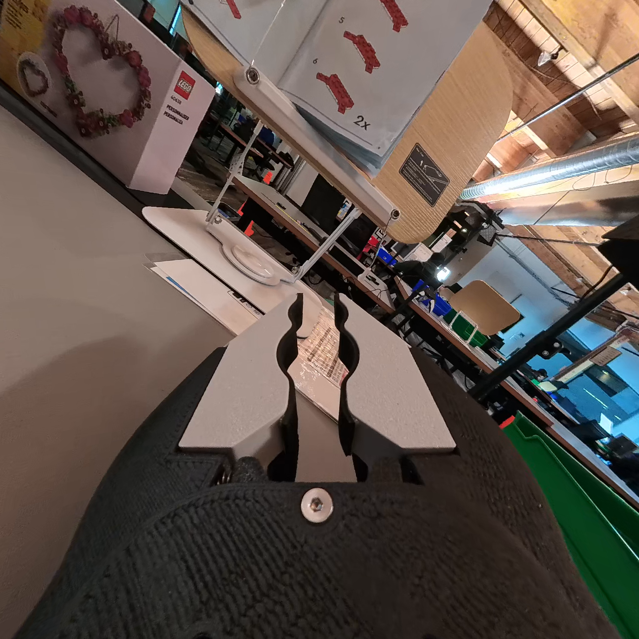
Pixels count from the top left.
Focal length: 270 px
Could you check which is nearer to the camera, the beige table at column 69, row 311 or the printed sheet at column 214, row 294?
Options: the beige table | the printed sheet
-> the beige table
What is the depth value of the instruction booklet at column 345, row 69?
Options: 0.355 m | 0.241 m
-> 0.241 m
How far off is pixel column 206, row 145 from the printed sheet at column 214, row 294?
Options: 0.596 m | 1.250 m | 5.495 m | 2.621 m
-> 5.495 m
Looking at this photo, what's the depth of pixel column 337, row 16?
Options: 0.159 m | 0.240 m
-> 0.240 m
Is pixel column 489, row 464 or is pixel column 189, row 50 the farther one from the camera?
Options: pixel column 189, row 50 | pixel column 489, row 464
-> pixel column 189, row 50
Work out how far pixel column 393, row 222 is from the camera's viewpoint.
Options: 0.323 m | 0.492 m | 0.212 m | 0.749 m
-> 0.323 m
